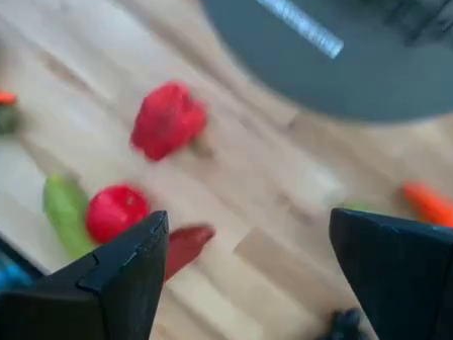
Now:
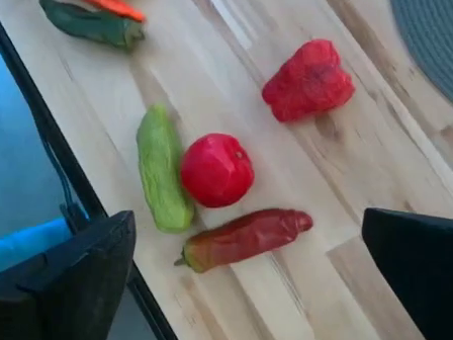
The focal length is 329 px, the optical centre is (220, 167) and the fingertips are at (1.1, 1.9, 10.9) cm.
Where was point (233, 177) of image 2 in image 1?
[128, 222]
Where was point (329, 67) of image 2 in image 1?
[178, 105]
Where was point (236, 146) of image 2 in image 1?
[127, 192]
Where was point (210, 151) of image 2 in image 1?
[103, 207]
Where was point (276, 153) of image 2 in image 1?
[166, 183]
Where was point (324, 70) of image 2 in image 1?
[175, 109]
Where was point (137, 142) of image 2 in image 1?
[45, 212]
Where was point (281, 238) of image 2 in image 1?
[191, 253]
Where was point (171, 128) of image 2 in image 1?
[73, 188]
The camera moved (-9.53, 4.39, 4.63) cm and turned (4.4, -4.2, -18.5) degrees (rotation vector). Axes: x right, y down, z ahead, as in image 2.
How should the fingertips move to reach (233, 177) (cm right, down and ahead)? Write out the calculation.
Match in image 1: (128, 222)
Lens distortion: small
With the camera's turn undone = (128, 222) rotated by (-4.4, 4.2, 18.5) degrees = (136, 218)
Shift in x = 136 − 233 = -97 px
Pixels from centre = 136 − 220 = -84 px
Depth = (focal length × move right − pixels from centre × move ahead) / shift = (329 × (-9.53) − (-84) × 4.63) / (-97) = (-3135.37 − (-388.92)) / (-97) = -2746.45 / (-97) = 28.3 cm
Right of the camera = (x − centre x) × depth / focal length = (233 − 220) × 28.3 / 329 = 1.1 cm
Down from the camera = (y − centre y) × depth / focal length = (177 − 167) × 28.3 / 329 = 0.9 cm
Offset = (right, down, depth) − fingertips = (1.1, 0.9, 28.3) − (1.1, 1.9, 10.9) = (0.0, -1.0, 17.4) cm
Is that point where the fingertips would close? no
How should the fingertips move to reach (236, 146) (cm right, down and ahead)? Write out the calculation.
Match in image 1: (127, 192)
Lens distortion: small
With the camera's turn undone = (127, 192) rotated by (-4.4, 4.2, 18.5) degrees = (145, 190)
Shift in x = 145 − 236 = -91 px
Pixels from centre = 145 − 220 = -75 px
Depth = (focal length × move right − pixels from centre × move ahead) / shift = (329 × (-9.53) − (-75) × 4.63) / (-91) = (-3135.37 − (-347.25)) / (-91) = -2788.12 / (-91) = 30.6 cm
Right of the camera = (x − centre x) × depth / focal length = (236 − 220) × 30.6 / 329 = 1.5 cm
Down from the camera = (y − centre y) × depth / focal length = (146 − 167) × 30.6 / 329 = -2.0 cm
Offset = (right, down, depth) − fingertips = (1.5, -2.0, 30.6) − (1.1, 1.9, 10.9) = (0.4, -3.9, 19.7) cm
Is that point where the fingertips would close? no
